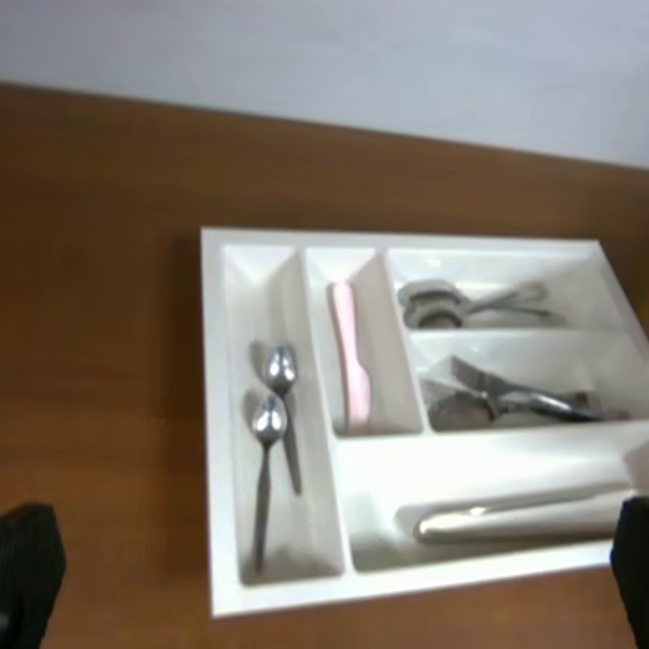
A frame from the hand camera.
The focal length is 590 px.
end effector approach offset of the pink handle at pixel (359, 406) (centimetres) = 36.3
lateral gap from the jaws to the pink handle at pixel (359, 406) (centimetres; count right as positive) = 1.4
the spoon at pixel (271, 417) L-R distance from jaws (centimetres; count right as positive) = -5.7
the tray at pixel (390, 471) side relative to gripper (left/right) = right
